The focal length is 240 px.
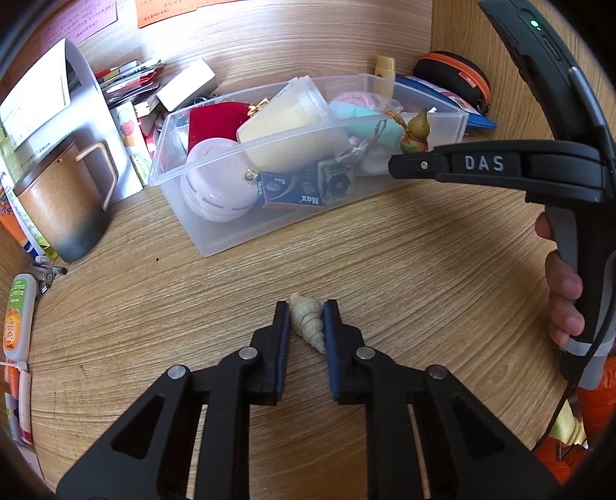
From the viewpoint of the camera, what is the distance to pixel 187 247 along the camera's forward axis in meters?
0.169

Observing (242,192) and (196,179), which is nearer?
(196,179)

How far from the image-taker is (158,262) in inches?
6.33

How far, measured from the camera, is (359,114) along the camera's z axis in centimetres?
16.9

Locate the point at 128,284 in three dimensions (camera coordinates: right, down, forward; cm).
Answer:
(-14.3, 2.8, 14.7)

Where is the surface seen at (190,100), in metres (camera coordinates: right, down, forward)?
(-0.148, -0.187, 0.228)

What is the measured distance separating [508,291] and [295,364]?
0.161m

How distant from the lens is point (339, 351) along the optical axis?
79mm

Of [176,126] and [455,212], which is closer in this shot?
[455,212]

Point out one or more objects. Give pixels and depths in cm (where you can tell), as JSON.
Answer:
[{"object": "bare wooden desk", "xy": [424, 277], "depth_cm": 14.4}, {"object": "spiral seashell", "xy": [308, 321], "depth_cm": 11.3}, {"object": "blue Max staple box", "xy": [293, 192], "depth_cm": 15.5}, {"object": "brown mug", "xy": [62, 204]}]

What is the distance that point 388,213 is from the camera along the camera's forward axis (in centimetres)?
18.4

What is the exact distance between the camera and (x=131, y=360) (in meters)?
0.109

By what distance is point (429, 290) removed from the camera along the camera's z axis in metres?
0.137

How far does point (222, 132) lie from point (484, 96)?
1.311 ft

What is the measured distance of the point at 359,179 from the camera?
0.173 metres

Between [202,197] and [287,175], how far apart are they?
53mm

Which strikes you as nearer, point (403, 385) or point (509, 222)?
point (403, 385)

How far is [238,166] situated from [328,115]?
0.063m
